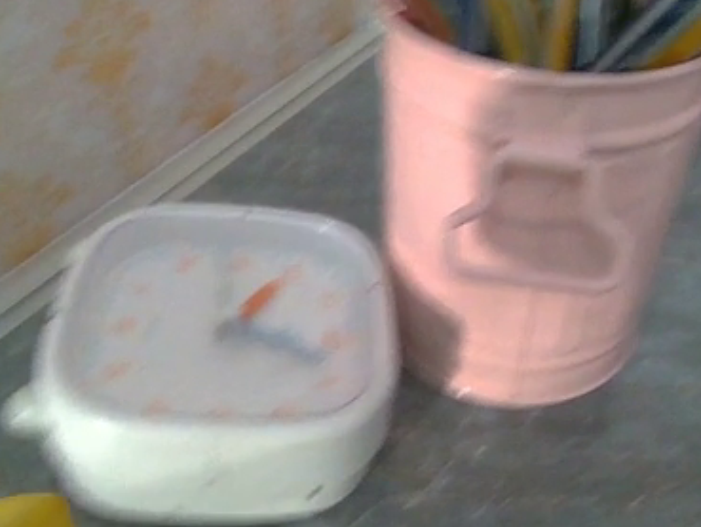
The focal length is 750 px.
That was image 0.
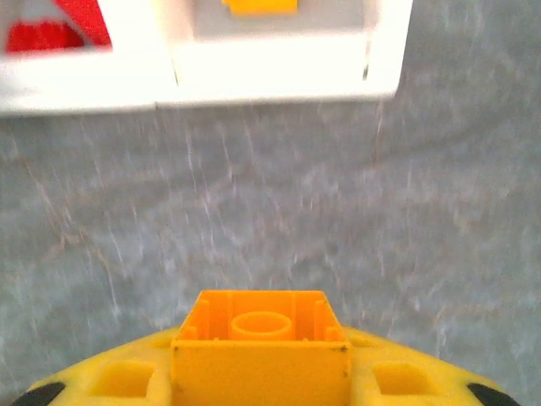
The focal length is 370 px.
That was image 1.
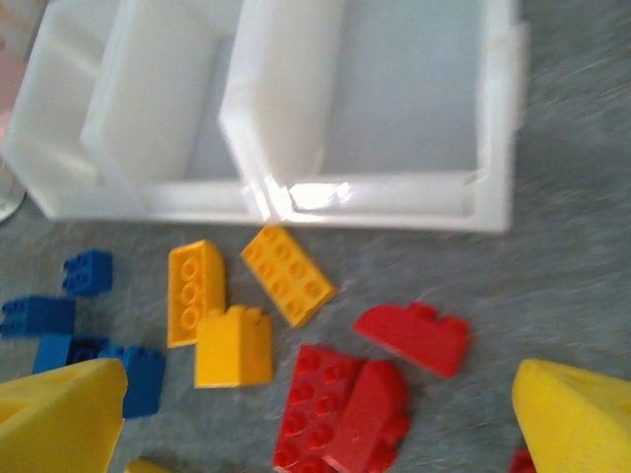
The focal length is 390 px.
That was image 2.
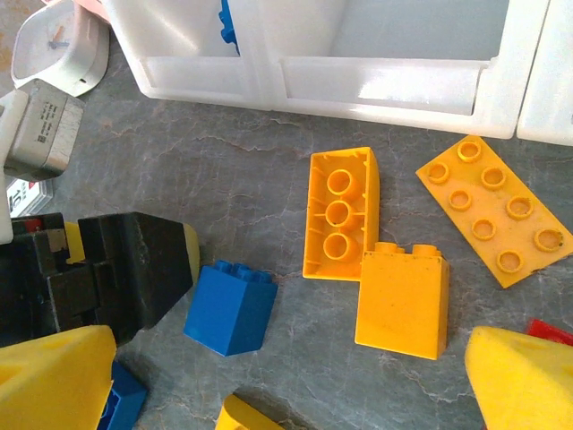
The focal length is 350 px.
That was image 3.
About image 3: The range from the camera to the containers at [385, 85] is 6.0 in.
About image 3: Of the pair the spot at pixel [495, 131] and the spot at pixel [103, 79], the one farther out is the spot at pixel [103, 79].
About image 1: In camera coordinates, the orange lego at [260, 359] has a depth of 2.5 in.
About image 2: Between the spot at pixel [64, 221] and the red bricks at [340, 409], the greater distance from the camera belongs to the spot at pixel [64, 221].
